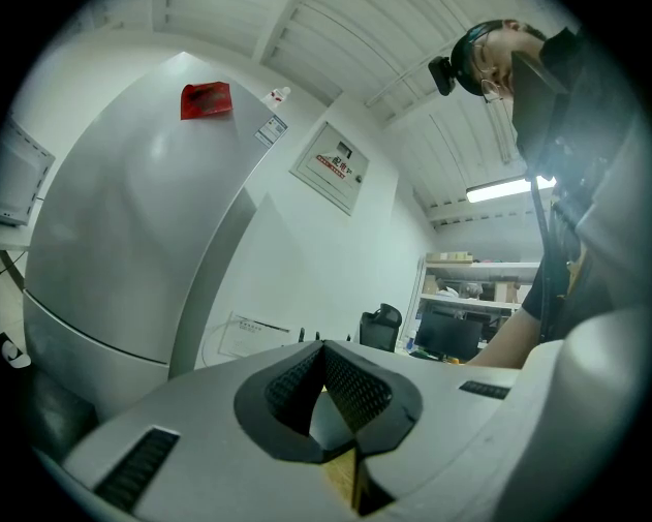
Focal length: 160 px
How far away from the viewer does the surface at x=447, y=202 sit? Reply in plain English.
The surface at x=447, y=202 appears at a camera distance of 194.9cm.
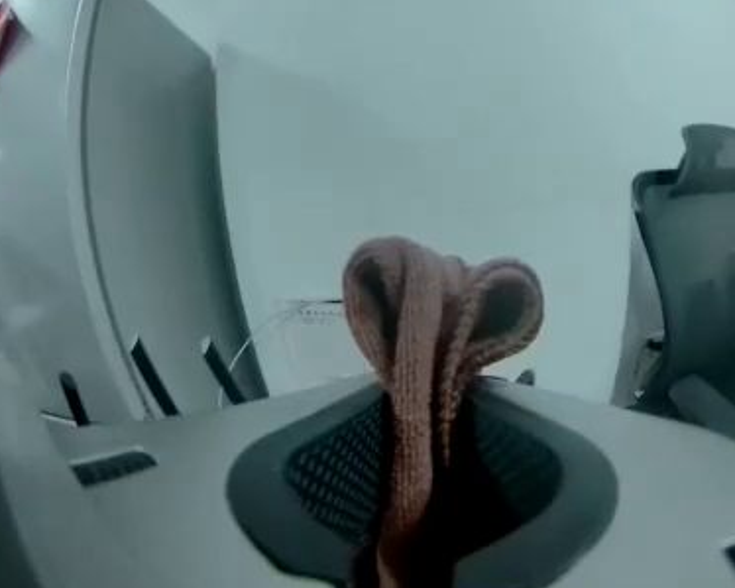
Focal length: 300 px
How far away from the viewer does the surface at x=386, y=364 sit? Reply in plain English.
The surface at x=386, y=364 appears at a camera distance of 8.7cm.
